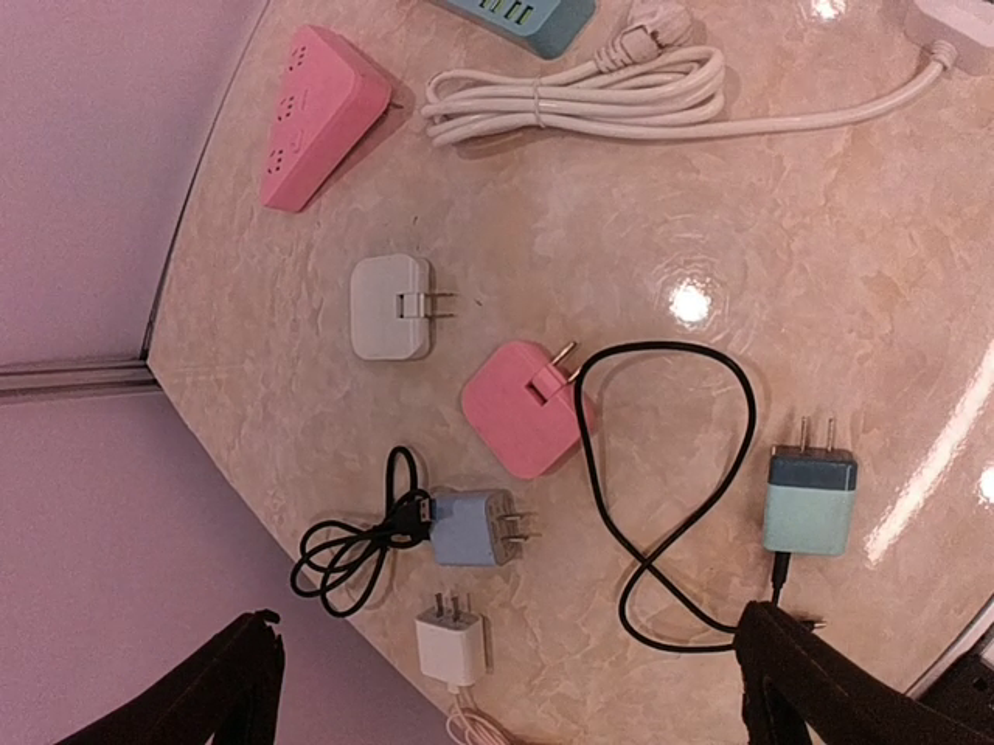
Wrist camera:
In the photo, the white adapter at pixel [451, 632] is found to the left of the gripper.
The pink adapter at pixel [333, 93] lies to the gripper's left.
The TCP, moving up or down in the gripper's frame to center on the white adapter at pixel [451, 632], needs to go 0.19 m down.
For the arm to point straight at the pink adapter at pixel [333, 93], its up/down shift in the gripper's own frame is 0.11 m up.
